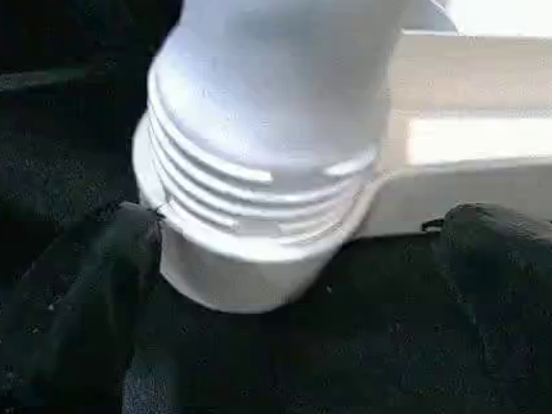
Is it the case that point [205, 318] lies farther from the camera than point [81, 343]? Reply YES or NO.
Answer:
YES.
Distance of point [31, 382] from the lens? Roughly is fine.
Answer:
~6 centimeters.
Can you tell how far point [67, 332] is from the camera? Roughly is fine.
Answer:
~6 centimeters.
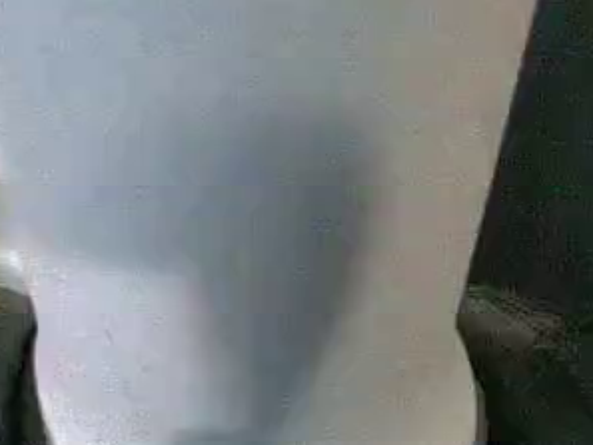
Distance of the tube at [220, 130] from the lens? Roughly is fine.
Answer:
~5 centimeters.
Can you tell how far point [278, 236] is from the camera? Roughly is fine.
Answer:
~6 centimeters.
